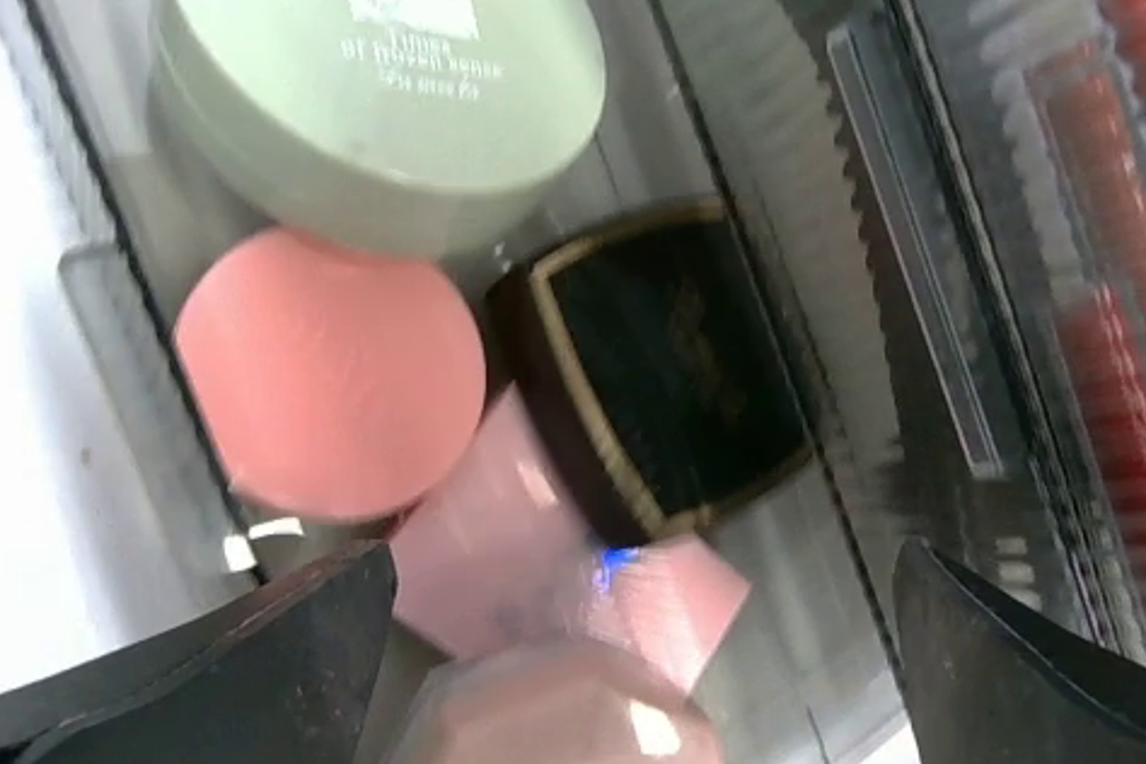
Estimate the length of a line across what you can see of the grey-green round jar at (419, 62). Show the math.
Real span: about 7.5 cm
Endpoints: (153, 62), (603, 62)
Span in pixels = 603 - 153 = 450 px
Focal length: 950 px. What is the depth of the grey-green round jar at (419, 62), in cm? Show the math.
Depth = focal length * real span / span in pixels = 950 * 7.5 / 450 = 15.8 cm
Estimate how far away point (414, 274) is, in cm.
17.3
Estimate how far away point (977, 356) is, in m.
0.136
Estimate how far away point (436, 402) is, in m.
0.177
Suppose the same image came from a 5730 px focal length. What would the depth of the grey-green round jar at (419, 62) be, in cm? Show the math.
Depth = focal length * real span / span in pixels = 5730 * 7.5 / 450 = 95.5 cm
